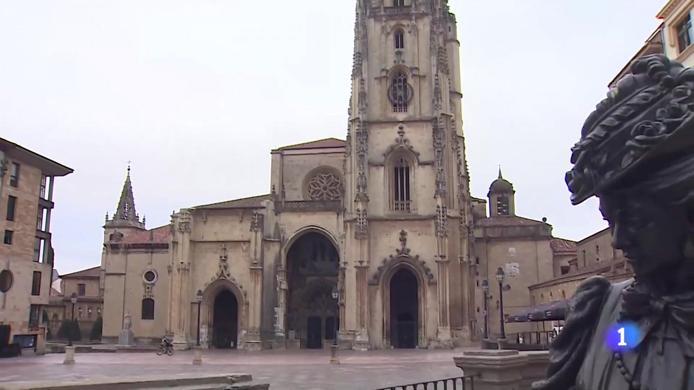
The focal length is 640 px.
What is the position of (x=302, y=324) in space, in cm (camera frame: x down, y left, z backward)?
(918, 315, -4541)

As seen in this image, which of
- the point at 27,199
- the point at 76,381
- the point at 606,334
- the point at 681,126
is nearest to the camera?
the point at 681,126

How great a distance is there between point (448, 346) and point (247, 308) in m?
13.6

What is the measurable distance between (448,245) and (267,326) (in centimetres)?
1318

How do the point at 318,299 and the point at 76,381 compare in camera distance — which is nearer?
the point at 76,381

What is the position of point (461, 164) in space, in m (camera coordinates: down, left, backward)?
(-2.28, -8.70, -48.56)

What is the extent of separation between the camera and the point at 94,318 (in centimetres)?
7050

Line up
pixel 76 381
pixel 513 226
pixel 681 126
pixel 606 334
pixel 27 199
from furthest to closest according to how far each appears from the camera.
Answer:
pixel 513 226, pixel 27 199, pixel 76 381, pixel 606 334, pixel 681 126

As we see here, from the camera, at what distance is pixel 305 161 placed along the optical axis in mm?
51062

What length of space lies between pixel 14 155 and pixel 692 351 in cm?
4275

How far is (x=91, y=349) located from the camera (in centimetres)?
4391

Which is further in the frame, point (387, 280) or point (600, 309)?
point (387, 280)

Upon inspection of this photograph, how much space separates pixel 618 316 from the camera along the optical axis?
226cm

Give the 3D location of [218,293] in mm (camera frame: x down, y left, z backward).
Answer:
(6934, 9046, -45219)

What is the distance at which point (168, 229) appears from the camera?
56.3 metres

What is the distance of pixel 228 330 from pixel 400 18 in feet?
83.6

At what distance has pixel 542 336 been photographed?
4059 cm

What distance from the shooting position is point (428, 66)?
44.6 m

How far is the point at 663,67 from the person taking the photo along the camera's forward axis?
203 centimetres

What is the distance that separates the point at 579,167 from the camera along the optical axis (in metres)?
2.15

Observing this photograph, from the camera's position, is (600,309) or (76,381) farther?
(76,381)

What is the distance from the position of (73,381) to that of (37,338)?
3769cm

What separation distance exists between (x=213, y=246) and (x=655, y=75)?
44573mm
